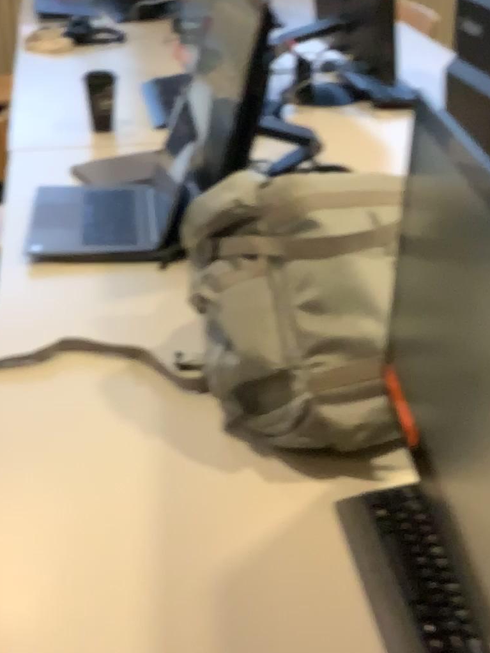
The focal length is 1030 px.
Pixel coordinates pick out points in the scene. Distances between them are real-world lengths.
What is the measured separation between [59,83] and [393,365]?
73.3 inches

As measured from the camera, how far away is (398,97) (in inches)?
104

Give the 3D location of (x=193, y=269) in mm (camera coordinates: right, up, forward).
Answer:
(-73, 79, 1437)

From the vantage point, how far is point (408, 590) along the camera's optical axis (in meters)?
1.08

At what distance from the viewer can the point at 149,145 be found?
2.55 metres

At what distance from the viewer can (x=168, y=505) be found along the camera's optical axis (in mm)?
1243

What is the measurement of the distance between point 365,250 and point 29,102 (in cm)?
165

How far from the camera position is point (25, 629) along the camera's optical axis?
1.06m

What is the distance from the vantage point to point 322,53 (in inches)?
126

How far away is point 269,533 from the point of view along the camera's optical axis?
120cm

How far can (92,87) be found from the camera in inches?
103

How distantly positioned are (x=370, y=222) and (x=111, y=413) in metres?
0.44

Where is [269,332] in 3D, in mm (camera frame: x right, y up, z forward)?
(31, -7, 1327)

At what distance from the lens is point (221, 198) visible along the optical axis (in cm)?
142

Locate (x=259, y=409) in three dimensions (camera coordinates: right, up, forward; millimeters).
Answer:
(19, -105, 1335)
